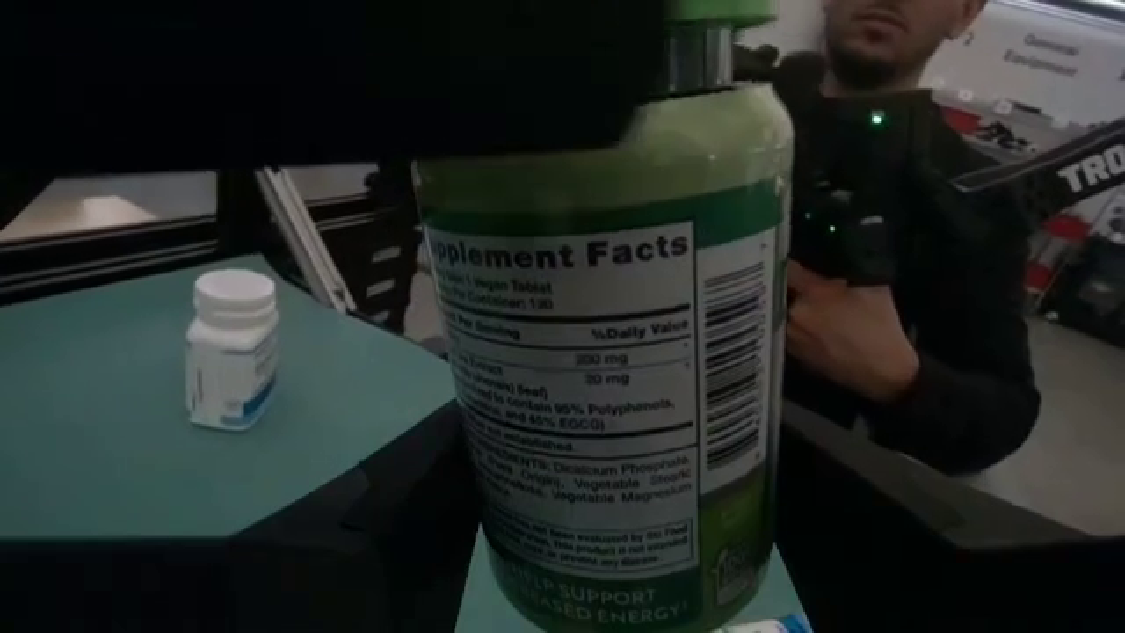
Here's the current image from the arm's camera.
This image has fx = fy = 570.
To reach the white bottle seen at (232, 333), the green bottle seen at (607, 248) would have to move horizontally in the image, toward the left.
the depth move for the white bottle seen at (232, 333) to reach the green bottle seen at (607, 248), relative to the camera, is closer
